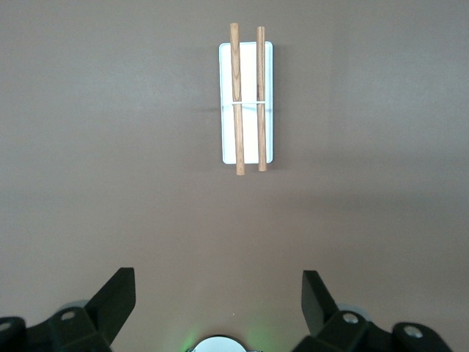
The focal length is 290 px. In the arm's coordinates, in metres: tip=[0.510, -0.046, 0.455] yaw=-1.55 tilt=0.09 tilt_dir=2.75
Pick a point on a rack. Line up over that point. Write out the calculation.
Rack: pixel (237, 96)
Going straight down, the gripper lands at: (240, 171)
Offset right in the image ≈ 0.001 m
Offset up in the image ≈ 0.141 m
Image right, in the arm's axes = (cos(yaw), sin(yaw)) = (cos(-1.55), sin(-1.55)) = (0.021, -1.000)
Image up, in the arm's axes = (-sin(yaw), cos(yaw)) = (1.000, 0.021)
Move = offset right * image right + offset up * image up = 0.001 * (0.021, -1.000) + 0.141 * (1.000, 0.021) = (0.141, 0.002) m
Goal = tip + move = (0.510, -0.046) + (0.141, 0.002) = (0.651, -0.044) m
Distance to move = sqrt(0.141^2 + 0.002^2) = 0.141 m
Lined up to begin with (within 0.02 m)? 0.141 >= 0.02, so no
